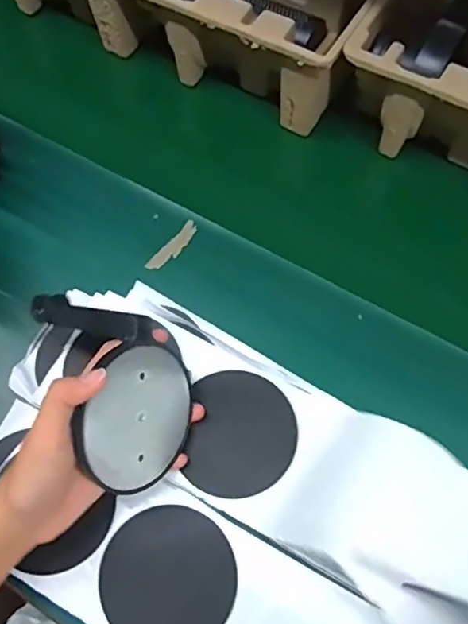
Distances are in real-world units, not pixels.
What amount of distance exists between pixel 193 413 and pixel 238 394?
0.139 ft

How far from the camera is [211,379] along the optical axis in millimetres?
437

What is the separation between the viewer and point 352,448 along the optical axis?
1.313ft

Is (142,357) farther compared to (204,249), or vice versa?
(204,249)

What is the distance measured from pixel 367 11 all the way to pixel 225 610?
0.502 meters

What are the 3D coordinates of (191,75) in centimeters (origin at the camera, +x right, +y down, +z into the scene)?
(-4.7, -25.4, 60.8)

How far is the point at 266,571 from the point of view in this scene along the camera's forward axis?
40.2 cm

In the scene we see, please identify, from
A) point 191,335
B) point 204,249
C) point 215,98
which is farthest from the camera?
point 215,98

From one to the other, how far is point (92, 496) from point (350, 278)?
1.589 feet

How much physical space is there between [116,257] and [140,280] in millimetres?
36

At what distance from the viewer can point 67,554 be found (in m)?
0.390

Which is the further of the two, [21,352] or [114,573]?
[21,352]

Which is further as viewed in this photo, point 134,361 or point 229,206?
point 229,206

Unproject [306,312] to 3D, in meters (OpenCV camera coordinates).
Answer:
(0.068, 0.001, 0.544)

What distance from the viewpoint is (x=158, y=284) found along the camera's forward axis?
1.681 feet

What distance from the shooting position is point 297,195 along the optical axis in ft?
2.290

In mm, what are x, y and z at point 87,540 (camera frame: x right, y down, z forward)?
(-105, 164, 395)

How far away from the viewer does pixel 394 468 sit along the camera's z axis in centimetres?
39.5

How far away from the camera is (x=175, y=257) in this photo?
20.54 inches

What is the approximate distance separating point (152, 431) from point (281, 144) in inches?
15.88

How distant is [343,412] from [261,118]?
370 mm

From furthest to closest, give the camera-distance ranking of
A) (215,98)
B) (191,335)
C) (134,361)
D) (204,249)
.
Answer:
(215,98) → (204,249) → (191,335) → (134,361)

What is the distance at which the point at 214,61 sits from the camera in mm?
605
